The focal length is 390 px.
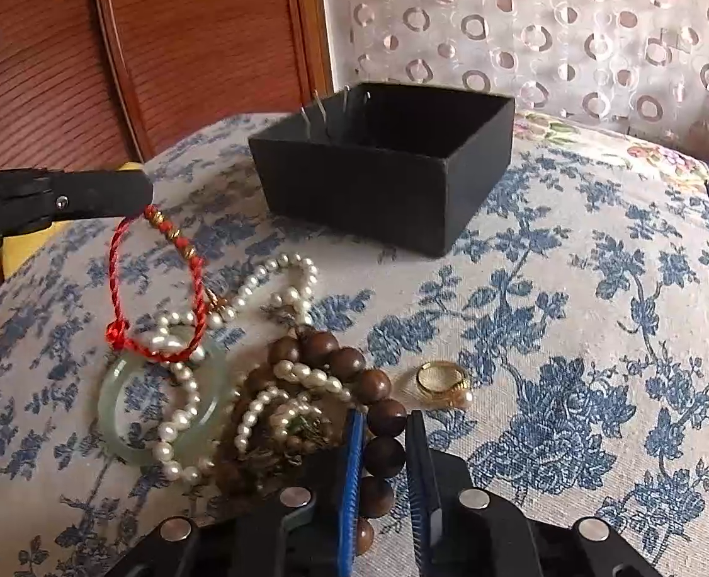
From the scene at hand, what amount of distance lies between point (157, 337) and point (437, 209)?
0.479 feet

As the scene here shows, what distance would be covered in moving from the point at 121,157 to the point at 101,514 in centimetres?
97.4

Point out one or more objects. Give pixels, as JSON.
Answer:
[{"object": "red cord bracelet", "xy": [160, 279]}]

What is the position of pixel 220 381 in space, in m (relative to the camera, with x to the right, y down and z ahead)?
(-0.059, 0.039, 0.159)

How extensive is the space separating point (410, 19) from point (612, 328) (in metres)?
2.21

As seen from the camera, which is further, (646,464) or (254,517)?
(646,464)

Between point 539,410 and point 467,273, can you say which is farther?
point 467,273

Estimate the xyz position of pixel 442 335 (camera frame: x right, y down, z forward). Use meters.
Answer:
(0.037, 0.020, 0.162)

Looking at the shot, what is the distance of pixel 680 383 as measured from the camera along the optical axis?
12.2cm

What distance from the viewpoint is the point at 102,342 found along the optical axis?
0.19 meters

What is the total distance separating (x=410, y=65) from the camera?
194.6 cm

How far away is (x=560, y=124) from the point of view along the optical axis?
1.08 meters

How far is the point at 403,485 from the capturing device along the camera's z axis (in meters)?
0.12

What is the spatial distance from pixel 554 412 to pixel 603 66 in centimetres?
204.9

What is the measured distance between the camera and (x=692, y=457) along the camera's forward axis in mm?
97

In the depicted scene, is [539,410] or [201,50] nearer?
[539,410]

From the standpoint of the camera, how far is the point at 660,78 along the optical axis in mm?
1233

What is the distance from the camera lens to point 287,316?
0.18 m
